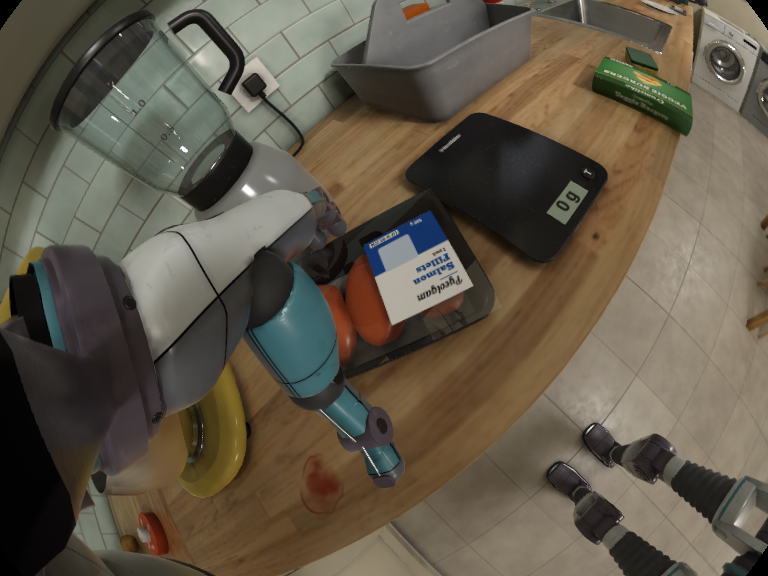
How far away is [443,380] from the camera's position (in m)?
0.251

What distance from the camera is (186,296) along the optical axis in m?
0.061

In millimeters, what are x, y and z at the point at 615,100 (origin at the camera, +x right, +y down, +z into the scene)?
(388, -314, 274)

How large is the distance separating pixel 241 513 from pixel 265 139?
2.178 ft

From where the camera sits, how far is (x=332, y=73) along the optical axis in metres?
0.468

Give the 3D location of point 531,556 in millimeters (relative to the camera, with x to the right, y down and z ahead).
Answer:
(605, 1102, 642)

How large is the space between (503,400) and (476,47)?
1.544ft

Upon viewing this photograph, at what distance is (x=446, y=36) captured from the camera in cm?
36.6

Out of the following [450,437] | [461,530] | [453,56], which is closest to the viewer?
[450,437]

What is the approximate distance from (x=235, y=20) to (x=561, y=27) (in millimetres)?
793

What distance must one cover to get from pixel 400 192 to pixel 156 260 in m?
0.334

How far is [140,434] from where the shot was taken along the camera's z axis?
0.041 m

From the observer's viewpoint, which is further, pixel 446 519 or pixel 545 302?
pixel 446 519

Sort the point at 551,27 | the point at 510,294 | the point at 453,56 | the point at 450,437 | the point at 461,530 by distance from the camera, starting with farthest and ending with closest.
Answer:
1. the point at 461,530
2. the point at 551,27
3. the point at 453,56
4. the point at 510,294
5. the point at 450,437

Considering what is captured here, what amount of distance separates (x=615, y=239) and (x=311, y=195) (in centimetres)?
30.4

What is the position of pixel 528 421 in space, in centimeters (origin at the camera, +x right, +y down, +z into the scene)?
(56.7, 52.4, 90.7)

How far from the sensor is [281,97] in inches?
17.48

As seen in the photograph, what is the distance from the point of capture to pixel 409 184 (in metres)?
0.358

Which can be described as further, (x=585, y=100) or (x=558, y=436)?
(x=558, y=436)

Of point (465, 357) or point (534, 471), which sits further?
point (534, 471)

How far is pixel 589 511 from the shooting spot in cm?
36.9

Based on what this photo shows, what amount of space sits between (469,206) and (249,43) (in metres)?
0.494

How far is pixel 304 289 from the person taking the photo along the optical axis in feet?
0.326
